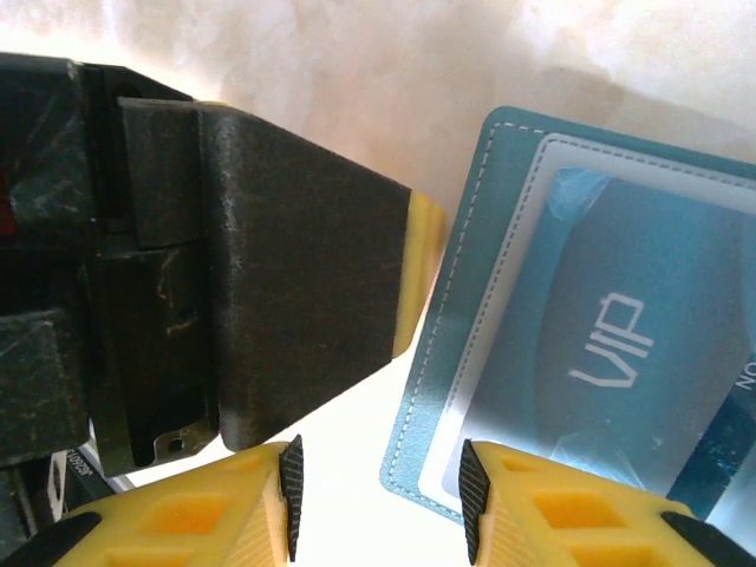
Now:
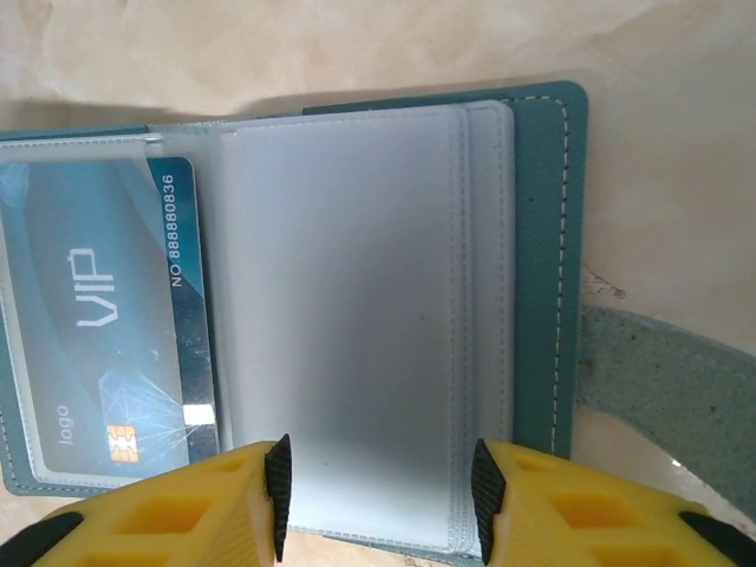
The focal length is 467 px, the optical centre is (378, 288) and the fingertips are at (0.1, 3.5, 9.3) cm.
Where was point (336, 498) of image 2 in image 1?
out of view
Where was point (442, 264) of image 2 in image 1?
out of view
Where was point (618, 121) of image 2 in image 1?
out of view
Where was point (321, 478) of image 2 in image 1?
out of view
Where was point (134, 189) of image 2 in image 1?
[752, 258]
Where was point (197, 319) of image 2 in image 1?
[746, 432]
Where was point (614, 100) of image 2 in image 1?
out of view
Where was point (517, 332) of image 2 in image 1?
out of view
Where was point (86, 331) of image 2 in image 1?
[577, 384]
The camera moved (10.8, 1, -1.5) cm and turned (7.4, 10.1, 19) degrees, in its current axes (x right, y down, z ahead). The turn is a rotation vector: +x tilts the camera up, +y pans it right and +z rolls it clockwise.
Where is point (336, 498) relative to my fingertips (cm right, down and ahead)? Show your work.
Same point in image 1: out of view, so can't triangulate
Depth ≈ 11.2 cm
Right of the camera = (x - centre x) * depth / focal length = (336 - 378) * 11.2 / 467 = -1.0 cm
Down from the camera = (y - centre y) * depth / focal length = (498 - 288) * 11.2 / 467 = 5.0 cm
Offset = (right, down, depth) - fingertips = (-1.0, 5.0, 11.2) - (0.1, 3.5, 9.3) = (-1.1, 1.5, 1.9) cm
If I closed now, would that point be between the fingertips? no
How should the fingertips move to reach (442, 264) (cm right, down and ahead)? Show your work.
Same point in image 1: out of view, so can't triangulate
Depth ≈ 9.3 cm
Right of the camera = (x - centre x) * depth / focal length = (442 - 378) * 9.3 / 467 = 1.3 cm
Down from the camera = (y - centre y) * depth / focal length = (264 - 288) * 9.3 / 467 = -0.5 cm
Offset = (right, down, depth) - fingertips = (1.3, -0.5, 9.3) - (0.1, 3.5, 9.3) = (1.2, -4.0, 0.0) cm
If I closed now, would that point be between the fingertips? no
